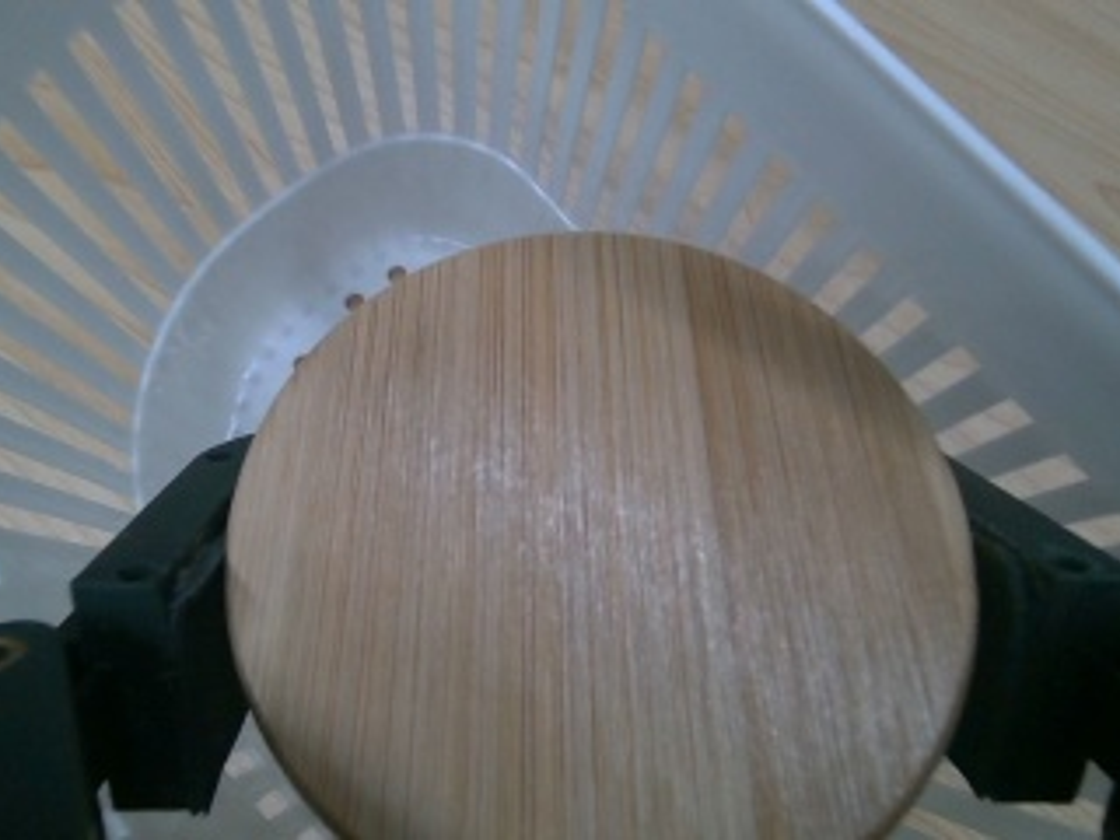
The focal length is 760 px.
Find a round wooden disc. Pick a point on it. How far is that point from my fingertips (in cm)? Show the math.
Where the fingertips would meet: pixel (548, 463), depth ~ 11.2 cm
Round wooden disc: pixel (600, 600), depth ~ 6.4 cm
Forward = object depth - fingertip depth = 6.4 - 11.2 = -4.8 cm
Right of the fingertips ~ 0.0 cm
Down from the fingertips ~ 0.9 cm
Total distance = sqrt(forward**2 + right**2 + down**2) = sqrt((-4.8)**2 + 0.0**2 + 0.9**2) = 4.9 cm
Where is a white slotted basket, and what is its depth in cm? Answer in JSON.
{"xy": [89, 194], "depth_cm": 11.5}
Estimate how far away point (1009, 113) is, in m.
0.20
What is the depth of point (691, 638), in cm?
6.2
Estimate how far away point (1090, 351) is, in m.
0.07
